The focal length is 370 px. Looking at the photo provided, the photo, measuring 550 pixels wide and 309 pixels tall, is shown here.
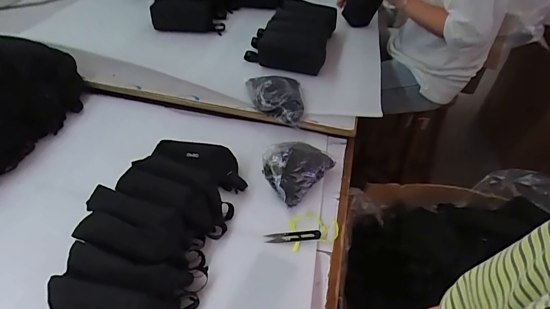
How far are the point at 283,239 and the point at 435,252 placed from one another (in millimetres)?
492

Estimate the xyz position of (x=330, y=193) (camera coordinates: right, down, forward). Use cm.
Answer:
(11.8, 8.2, 78.1)

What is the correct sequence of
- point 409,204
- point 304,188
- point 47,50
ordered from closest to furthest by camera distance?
point 304,188, point 47,50, point 409,204

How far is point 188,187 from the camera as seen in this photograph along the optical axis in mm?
663

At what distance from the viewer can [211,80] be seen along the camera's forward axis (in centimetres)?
108.4

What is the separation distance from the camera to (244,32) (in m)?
1.134

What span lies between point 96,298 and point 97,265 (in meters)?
0.048

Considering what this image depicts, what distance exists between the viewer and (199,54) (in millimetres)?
1061

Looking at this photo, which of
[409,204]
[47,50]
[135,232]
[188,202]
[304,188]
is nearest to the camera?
[135,232]

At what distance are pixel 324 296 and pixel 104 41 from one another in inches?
40.09

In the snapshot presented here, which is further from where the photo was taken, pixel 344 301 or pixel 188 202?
pixel 344 301

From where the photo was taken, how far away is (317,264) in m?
0.656

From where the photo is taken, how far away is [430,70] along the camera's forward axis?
3.905 ft

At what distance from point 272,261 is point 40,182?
49.8 cm

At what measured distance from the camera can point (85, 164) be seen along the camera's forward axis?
76.6 cm

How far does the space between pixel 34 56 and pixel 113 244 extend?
0.524 metres

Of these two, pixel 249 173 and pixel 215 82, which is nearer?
pixel 249 173

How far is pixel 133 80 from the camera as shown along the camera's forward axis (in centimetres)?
95.7

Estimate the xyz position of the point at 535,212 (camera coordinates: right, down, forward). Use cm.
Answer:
(64.5, 14.3, 91.3)

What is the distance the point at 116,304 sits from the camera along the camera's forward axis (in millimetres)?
515

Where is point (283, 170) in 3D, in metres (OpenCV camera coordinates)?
(0.018, 0.031, 0.729)

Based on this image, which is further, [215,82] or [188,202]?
[215,82]

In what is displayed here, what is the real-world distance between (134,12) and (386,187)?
0.890 meters
